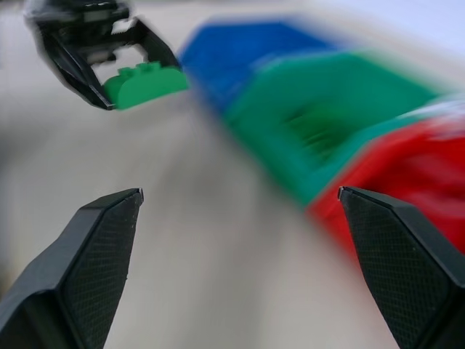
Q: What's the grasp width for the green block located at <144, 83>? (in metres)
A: Roughly 0.027 metres
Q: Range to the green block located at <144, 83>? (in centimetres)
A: Roughly 21.2 centimetres
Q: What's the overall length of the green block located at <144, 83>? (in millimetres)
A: Roughly 59 millimetres
